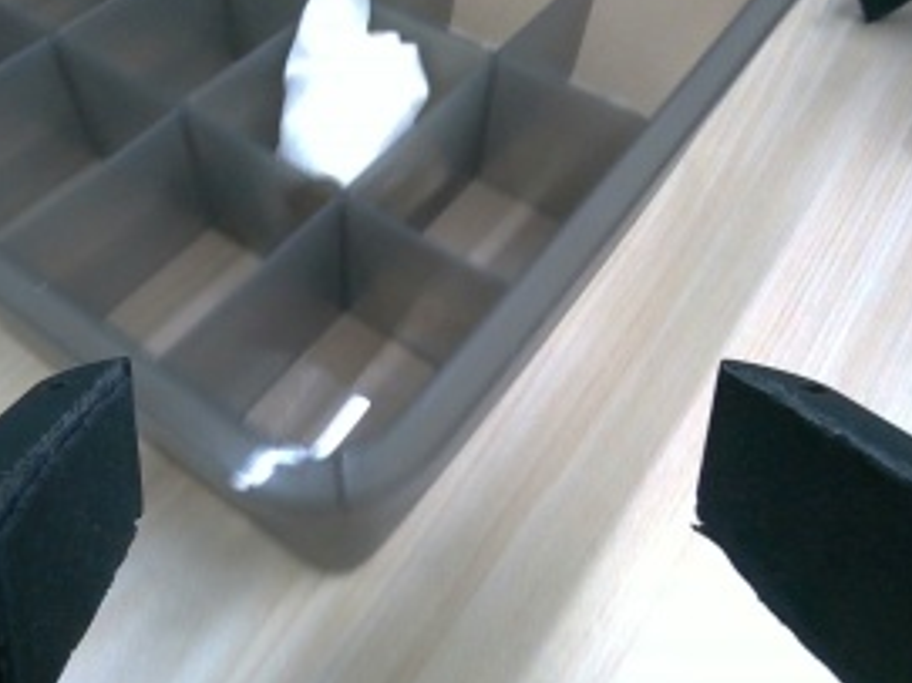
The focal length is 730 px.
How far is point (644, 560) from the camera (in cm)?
18.7
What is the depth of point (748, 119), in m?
0.281
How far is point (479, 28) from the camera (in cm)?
30.3
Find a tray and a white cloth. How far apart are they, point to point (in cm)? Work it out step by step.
Tray: at (28, 89), depth ~ 23.4 cm
White cloth: at (355, 75), depth ~ 21.6 cm
Difference across the image ~ 10.5 cm
Depth difference = 23.4 - 21.6 = 1.8 cm
Straight-line distance = sqrt(difference across the image**2 + depth difference**2) = sqrt(10.5**2 + 1.8**2) = 10.7 cm
